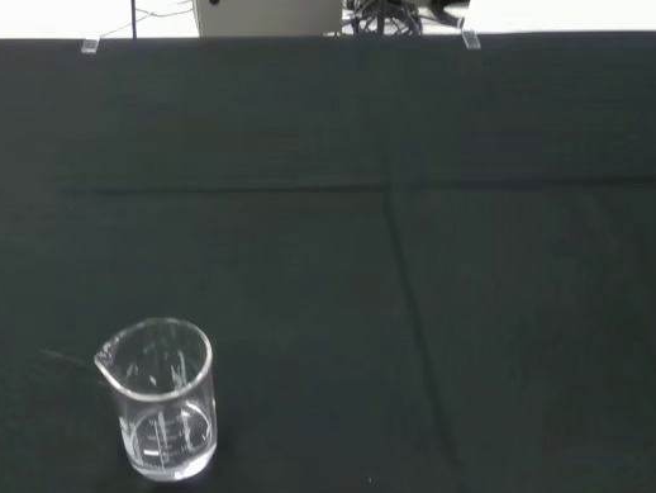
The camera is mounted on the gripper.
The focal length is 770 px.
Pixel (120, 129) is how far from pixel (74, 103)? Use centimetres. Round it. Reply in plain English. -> Around 8cm, point to point.
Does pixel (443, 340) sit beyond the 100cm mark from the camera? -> No.
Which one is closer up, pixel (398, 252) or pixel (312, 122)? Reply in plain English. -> The closer one is pixel (398, 252).
